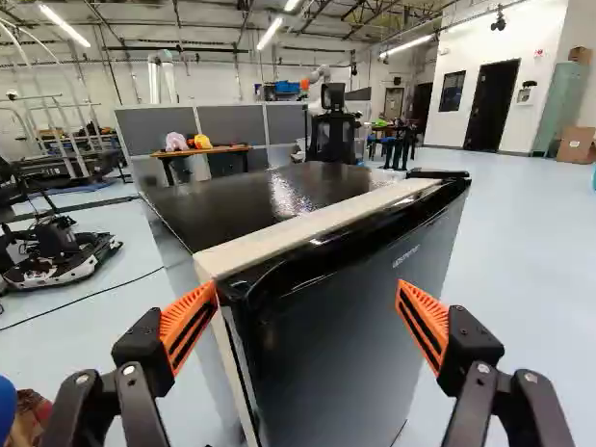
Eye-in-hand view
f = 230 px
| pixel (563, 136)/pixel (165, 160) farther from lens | Pixel (563, 136). |
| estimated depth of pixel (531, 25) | 14.1ft. |
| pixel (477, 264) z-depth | 4.9ft. |
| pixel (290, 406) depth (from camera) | 0.7ft. |
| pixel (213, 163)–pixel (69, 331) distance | 7.5ft. |
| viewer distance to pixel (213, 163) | 9.8ft. |
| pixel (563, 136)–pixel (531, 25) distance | 7.4ft. |
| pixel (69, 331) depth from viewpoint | 3.8ft. |
